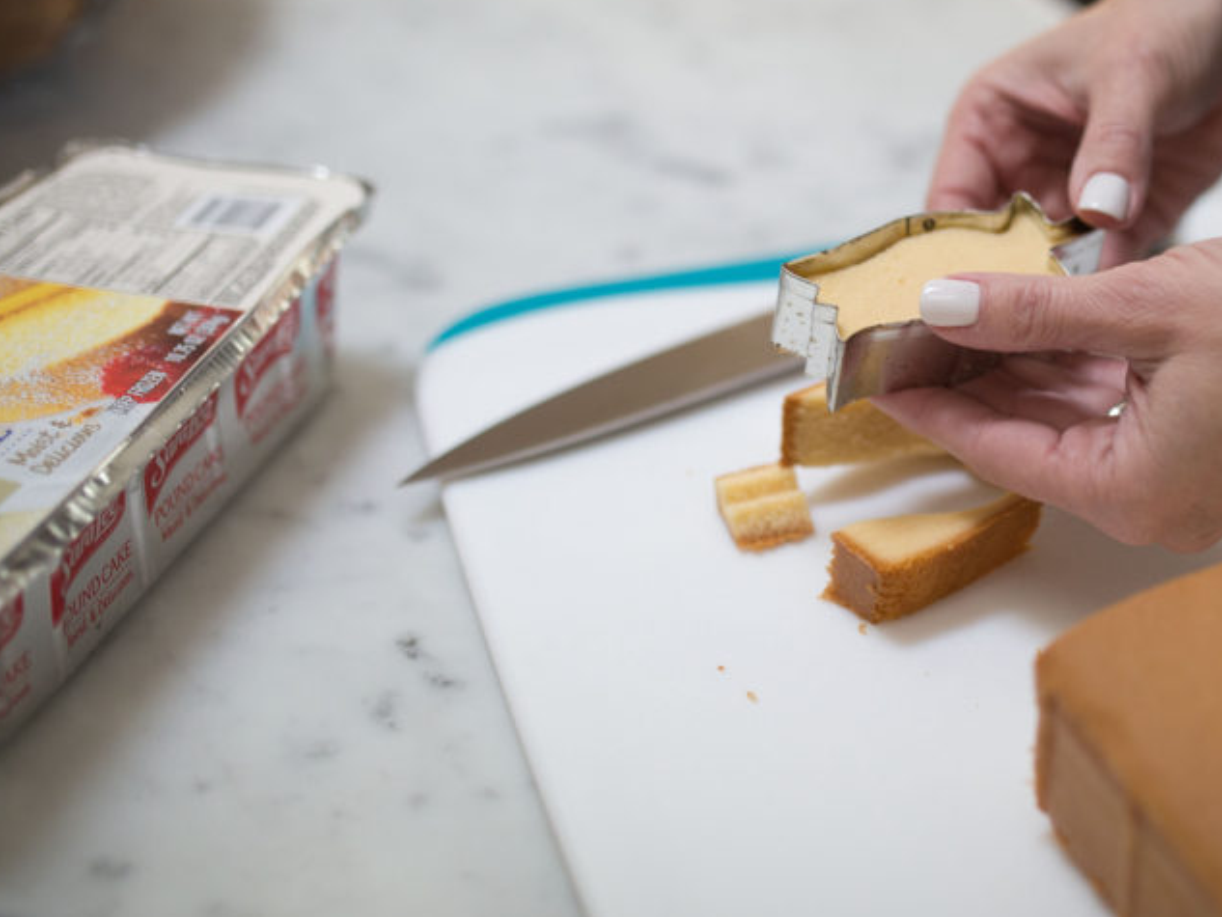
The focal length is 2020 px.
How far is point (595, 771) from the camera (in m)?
0.511
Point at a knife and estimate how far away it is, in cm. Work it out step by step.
Location: (624, 400)
Opposite edges: (402, 483), (769, 344)
Size in the image = √((769 − 402)² + (483 − 344)²) = 392 px
Actual size ≈ 11.9 cm
Distance = focal length × actual size ÷ size in the image = 2020 × 11.9 ÷ 392 = 61.3 cm
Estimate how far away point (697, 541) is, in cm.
57.7
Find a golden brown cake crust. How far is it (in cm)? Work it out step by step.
Location: (927, 566)
Opposite edges: (827, 587), (1039, 518)
Size in the image = √((1039 − 827)² + (587 − 518)²) = 223 px
Actual size ≈ 6.0 cm
Distance = focal length × actual size ÷ size in the image = 2020 × 6.0 ÷ 223 = 54.3 cm
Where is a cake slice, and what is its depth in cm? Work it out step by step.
Location: (933, 259)
Opposite edges: (821, 304), (1056, 230)
Size in the image = √((1056 − 821)² + (304 − 230)²) = 246 px
Actual size ≈ 7.0 cm
Distance = focal length × actual size ÷ size in the image = 2020 × 7.0 ÷ 246 = 57.5 cm
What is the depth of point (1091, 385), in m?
0.600
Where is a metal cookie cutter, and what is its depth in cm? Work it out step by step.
Location: (902, 338)
Opposite edges: (784, 350), (1091, 228)
Size in the image = √((1091 − 784)² + (350 − 228)²) = 330 px
Actual size ≈ 9.0 cm
Distance = focal length × actual size ÷ size in the image = 2020 × 9.0 ÷ 330 = 55.1 cm
